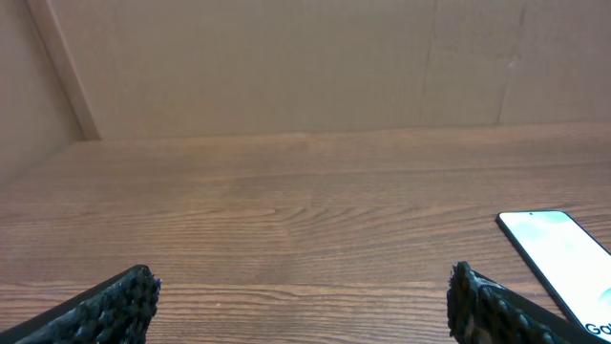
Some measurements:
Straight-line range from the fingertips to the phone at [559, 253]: 32.8cm.
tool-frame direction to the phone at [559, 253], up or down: Down.
